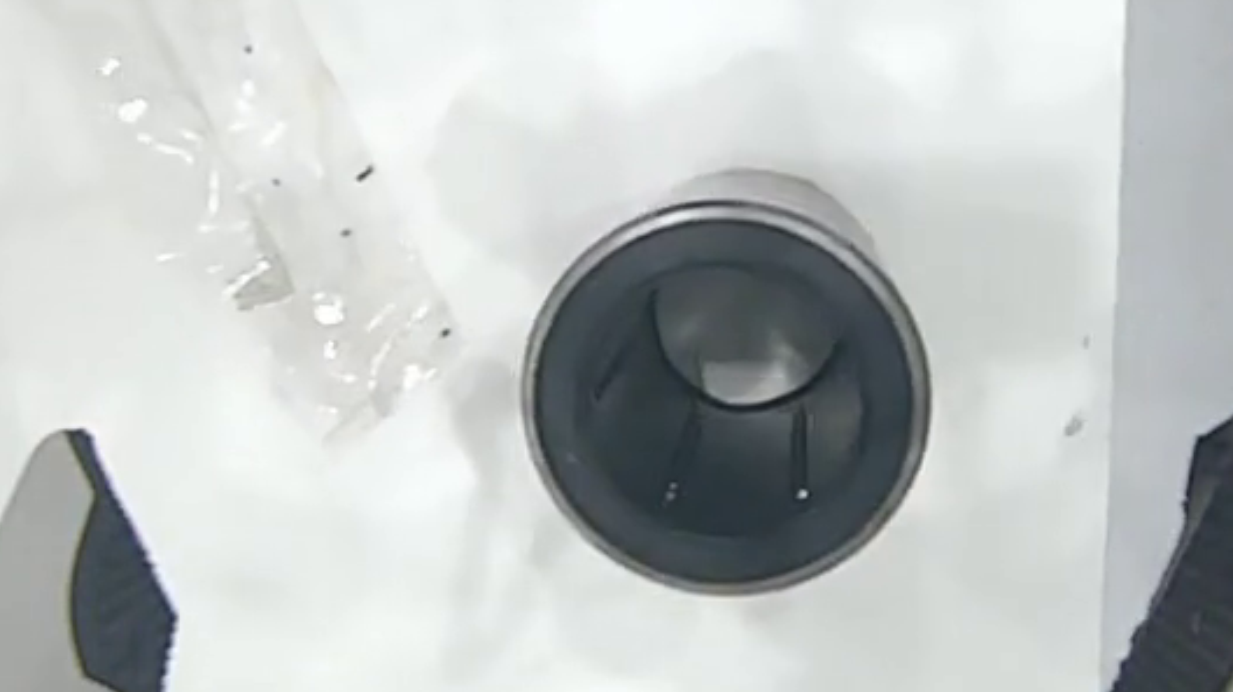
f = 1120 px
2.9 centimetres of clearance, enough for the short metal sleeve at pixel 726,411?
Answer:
nope
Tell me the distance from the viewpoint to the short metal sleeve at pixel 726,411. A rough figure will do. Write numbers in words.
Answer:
fifteen centimetres
